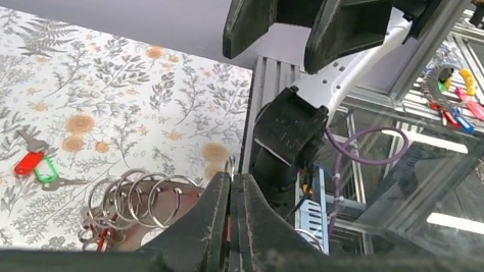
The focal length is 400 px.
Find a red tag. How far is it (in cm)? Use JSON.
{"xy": [30, 162], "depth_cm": 50.9}
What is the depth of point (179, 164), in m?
0.571
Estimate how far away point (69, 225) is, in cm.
46.7
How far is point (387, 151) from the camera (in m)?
0.709
